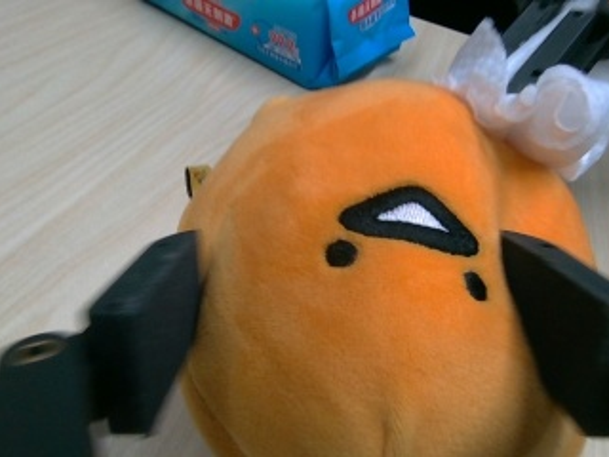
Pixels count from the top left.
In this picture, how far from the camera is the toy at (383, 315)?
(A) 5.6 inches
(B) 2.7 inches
B
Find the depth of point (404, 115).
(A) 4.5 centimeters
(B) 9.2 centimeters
B
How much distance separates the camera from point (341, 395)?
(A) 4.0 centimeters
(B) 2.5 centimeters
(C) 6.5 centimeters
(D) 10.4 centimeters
C
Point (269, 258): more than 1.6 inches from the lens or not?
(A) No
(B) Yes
B
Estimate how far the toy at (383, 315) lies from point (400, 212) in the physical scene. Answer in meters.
0.021 meters.
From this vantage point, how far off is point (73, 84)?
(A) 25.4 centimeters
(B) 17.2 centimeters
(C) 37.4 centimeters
A
